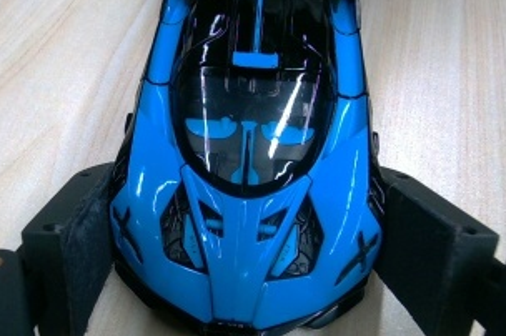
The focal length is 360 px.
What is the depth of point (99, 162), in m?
0.120
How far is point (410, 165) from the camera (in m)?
0.115
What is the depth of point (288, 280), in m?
0.073
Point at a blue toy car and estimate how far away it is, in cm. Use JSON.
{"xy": [243, 208], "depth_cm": 7.6}
